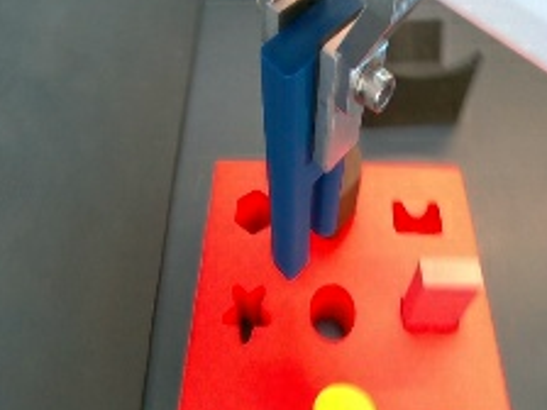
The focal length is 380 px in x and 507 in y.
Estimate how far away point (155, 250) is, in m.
0.366
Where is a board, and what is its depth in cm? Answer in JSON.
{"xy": [382, 379], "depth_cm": 27.4}
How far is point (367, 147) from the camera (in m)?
0.437
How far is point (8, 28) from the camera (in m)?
0.320
